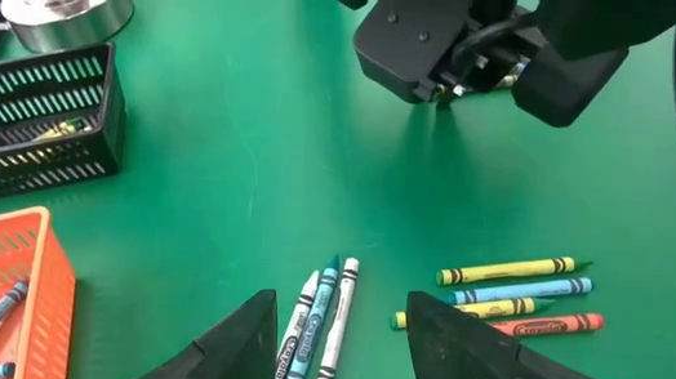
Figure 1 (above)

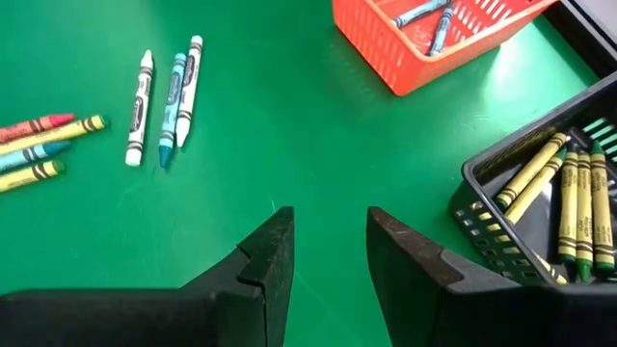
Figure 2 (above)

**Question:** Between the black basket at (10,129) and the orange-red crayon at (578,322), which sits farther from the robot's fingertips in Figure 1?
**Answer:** The black basket.

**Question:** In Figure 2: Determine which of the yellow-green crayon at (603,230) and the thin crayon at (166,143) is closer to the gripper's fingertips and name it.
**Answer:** The thin crayon.

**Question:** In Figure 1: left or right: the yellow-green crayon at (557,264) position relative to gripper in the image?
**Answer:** Right.

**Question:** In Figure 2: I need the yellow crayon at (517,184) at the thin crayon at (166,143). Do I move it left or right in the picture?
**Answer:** Left.

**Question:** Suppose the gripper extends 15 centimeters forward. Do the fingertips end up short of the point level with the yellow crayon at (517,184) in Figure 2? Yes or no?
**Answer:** No.

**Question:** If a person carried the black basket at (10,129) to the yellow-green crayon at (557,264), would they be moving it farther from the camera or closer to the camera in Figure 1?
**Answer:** Closer.

